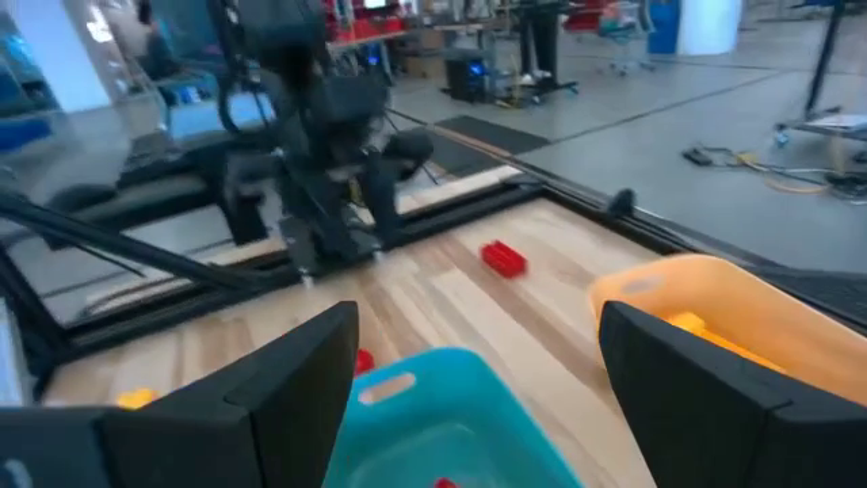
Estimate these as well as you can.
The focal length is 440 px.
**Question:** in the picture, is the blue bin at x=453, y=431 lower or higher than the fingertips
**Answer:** In the picture, the blue bin at x=453, y=431 appears lower than the fingertips.

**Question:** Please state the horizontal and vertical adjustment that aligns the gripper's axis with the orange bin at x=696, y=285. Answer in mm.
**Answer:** In the end effector's frame, pointing the fingers straight at the orange bin at x=696, y=285 calls for a shift of 237 mm right and 128 mm down.

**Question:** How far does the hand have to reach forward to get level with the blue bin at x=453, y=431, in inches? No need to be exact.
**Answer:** 8 in from the fingertips.

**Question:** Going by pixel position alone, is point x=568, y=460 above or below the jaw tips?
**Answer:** Point x=568, y=460 appears below the jaw tips in the frame.

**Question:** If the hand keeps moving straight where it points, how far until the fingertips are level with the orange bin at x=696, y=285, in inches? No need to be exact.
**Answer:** Still 11 in.

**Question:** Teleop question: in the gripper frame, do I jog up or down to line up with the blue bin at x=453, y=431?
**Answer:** To aim directly at the blue bin at x=453, y=431, the end effector must shift, in its own frame, down.

